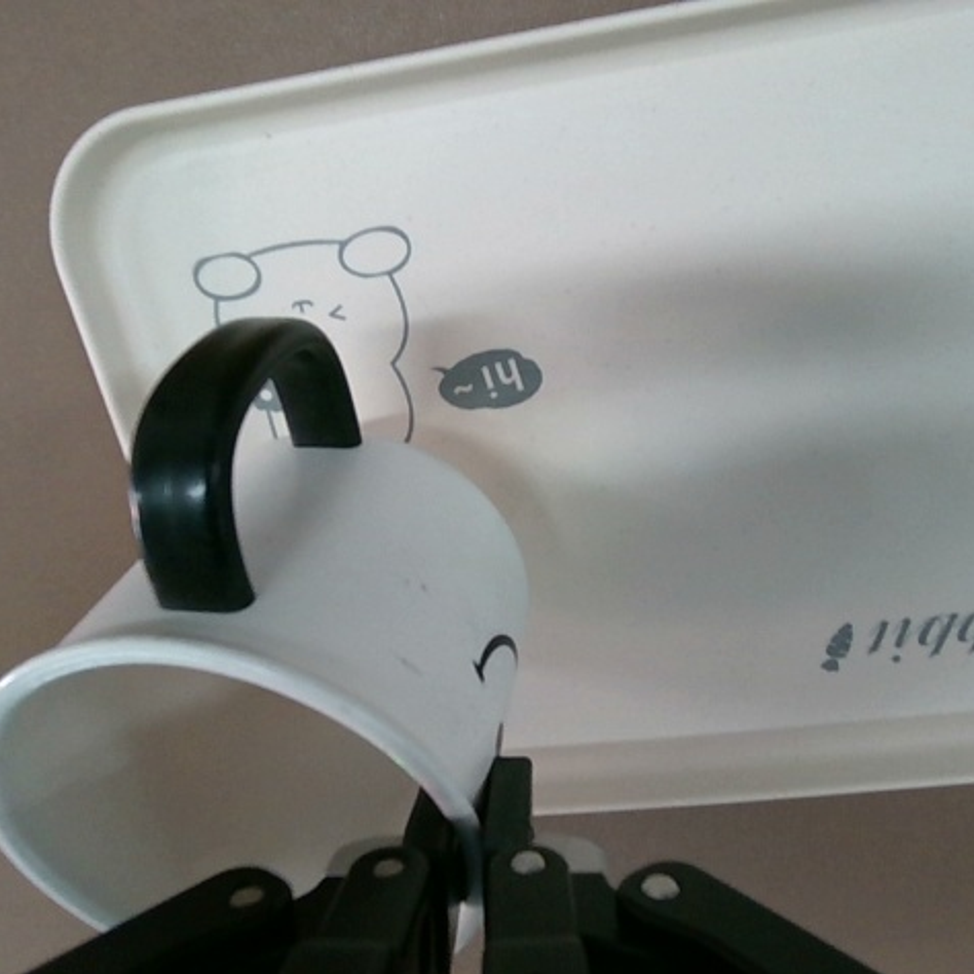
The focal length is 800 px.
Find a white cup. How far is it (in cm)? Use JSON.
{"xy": [220, 724], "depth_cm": 18.4}
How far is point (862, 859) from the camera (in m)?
0.269
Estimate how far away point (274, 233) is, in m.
0.205
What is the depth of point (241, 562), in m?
0.119
